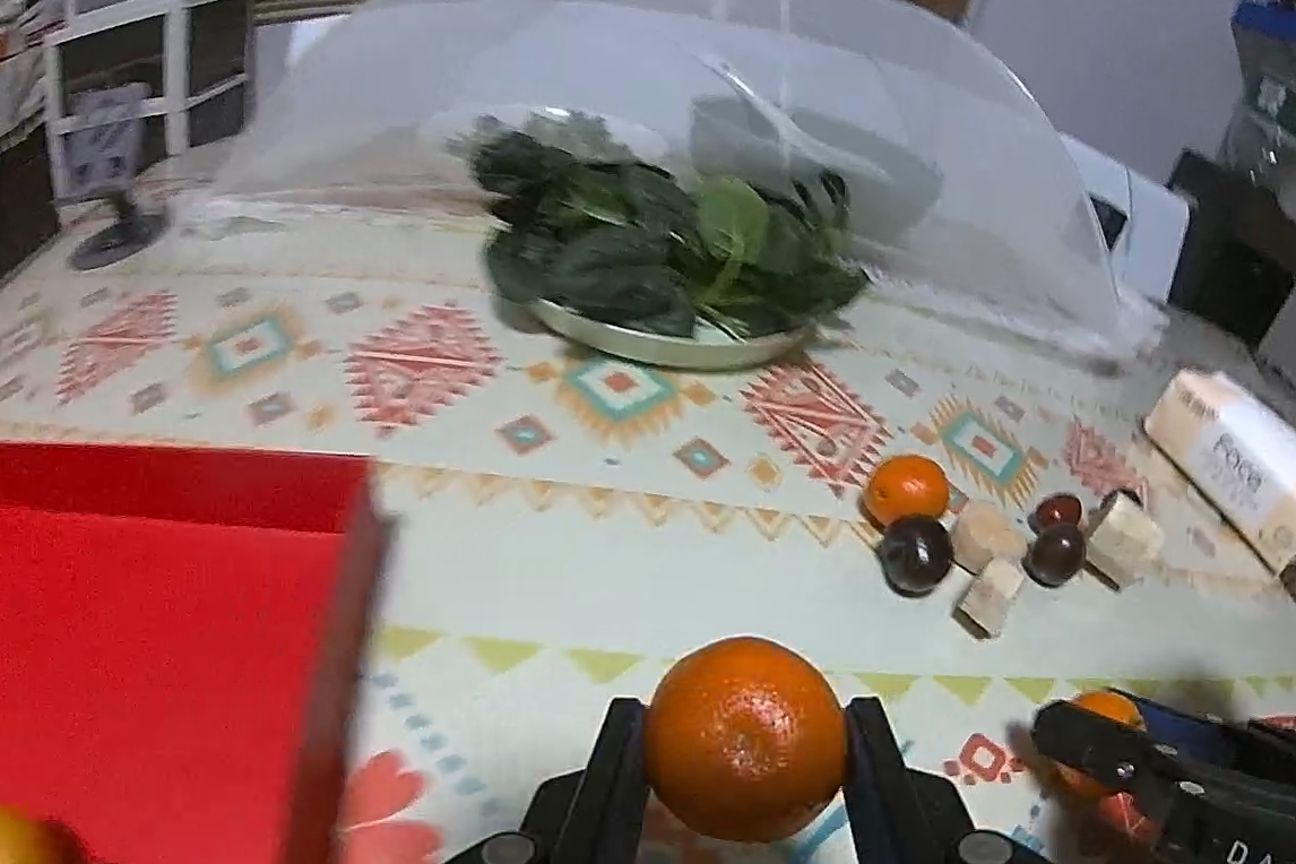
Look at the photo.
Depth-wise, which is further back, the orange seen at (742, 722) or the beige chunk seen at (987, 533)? the beige chunk
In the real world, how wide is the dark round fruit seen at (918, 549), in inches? 1.0 inches
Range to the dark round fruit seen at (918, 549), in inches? 9.5 inches
